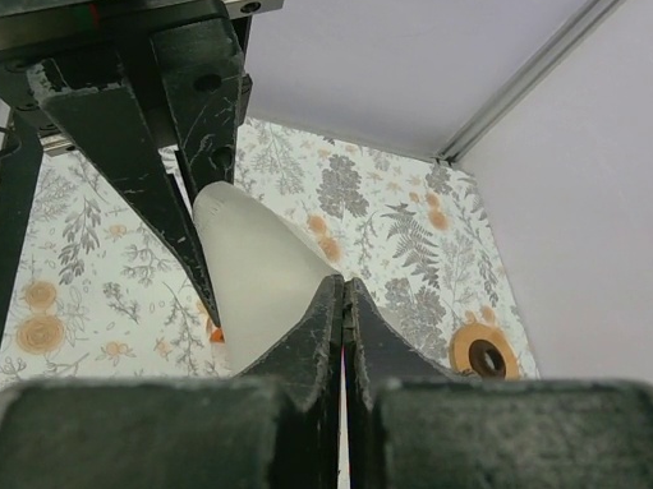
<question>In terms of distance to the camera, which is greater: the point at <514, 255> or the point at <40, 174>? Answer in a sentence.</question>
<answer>The point at <514, 255> is further away.</answer>
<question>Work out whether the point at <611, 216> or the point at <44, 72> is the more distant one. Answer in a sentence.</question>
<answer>The farther one is the point at <611, 216>.</answer>
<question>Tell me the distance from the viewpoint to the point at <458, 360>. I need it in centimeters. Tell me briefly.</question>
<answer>Around 69.2 cm.</answer>
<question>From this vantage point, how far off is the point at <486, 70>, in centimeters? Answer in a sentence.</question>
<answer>It's 82.4 cm away.</answer>
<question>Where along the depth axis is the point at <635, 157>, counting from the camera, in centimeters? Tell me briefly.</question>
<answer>Somewhere near 66.7 cm.</answer>
